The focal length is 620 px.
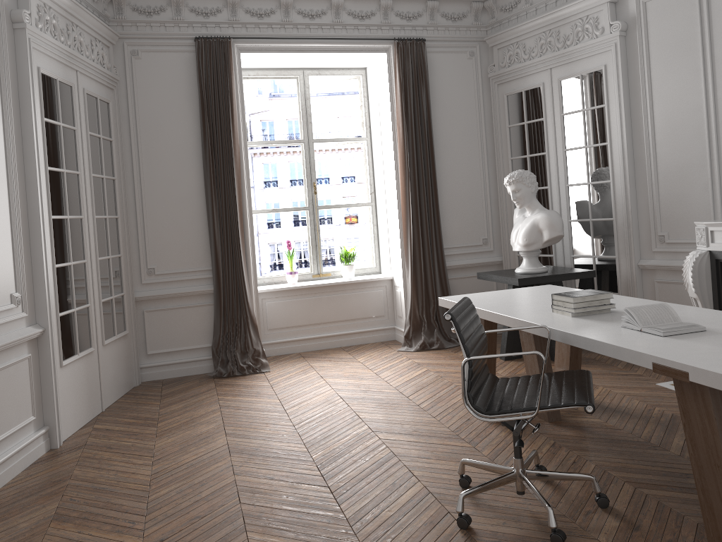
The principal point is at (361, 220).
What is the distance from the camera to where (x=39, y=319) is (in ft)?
13.2

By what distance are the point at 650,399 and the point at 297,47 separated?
432cm

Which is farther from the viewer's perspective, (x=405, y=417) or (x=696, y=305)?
(x=696, y=305)

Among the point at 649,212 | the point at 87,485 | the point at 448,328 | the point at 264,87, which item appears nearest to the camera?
the point at 87,485

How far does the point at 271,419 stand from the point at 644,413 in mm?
2434

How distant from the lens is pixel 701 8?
4755 mm

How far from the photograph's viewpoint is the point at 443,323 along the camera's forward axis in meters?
6.33

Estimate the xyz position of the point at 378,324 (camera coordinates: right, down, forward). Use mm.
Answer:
(193, 1123, 6693)

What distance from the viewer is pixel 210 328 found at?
586cm

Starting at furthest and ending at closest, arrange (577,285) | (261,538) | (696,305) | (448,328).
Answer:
(448,328) > (577,285) > (696,305) > (261,538)

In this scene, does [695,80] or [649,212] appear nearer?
[695,80]

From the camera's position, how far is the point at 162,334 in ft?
18.8

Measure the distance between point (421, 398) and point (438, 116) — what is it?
313 cm

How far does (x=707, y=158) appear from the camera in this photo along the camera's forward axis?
479 centimetres

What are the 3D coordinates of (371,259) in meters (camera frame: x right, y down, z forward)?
(0.13, 0.45, 7.18)

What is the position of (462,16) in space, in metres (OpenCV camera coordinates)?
(1.08, -2.15, 6.59)

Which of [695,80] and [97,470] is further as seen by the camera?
[695,80]

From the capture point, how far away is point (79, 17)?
481cm

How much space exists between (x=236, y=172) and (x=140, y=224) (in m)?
0.99

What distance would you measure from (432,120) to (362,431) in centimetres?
358

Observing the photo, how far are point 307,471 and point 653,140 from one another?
382 cm

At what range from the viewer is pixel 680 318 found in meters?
2.88

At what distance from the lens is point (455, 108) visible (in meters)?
6.59
